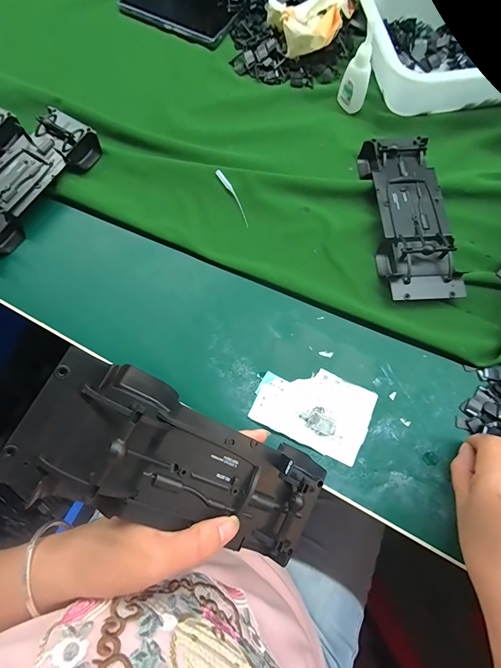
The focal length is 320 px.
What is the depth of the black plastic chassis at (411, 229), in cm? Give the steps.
Endpoints: (387, 140), (426, 299)
Actual size: about 16.8 cm
Apparent size = sqrt((426 - 387)^2 + (299 - 140)^2) = 164 px
Depth = focal length * actual size / apparent size = 320 * 16.8 / 164 = 32.8 cm
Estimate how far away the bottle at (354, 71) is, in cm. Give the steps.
Endpoints: (370, 26), (344, 111)
Actual size: about 10.0 cm
Apparent size = sqrt((370 - 344)^2 + (111 - 26)^2) = 89 px
Depth = focal length * actual size / apparent size = 320 * 10.0 / 89 = 36.0 cm
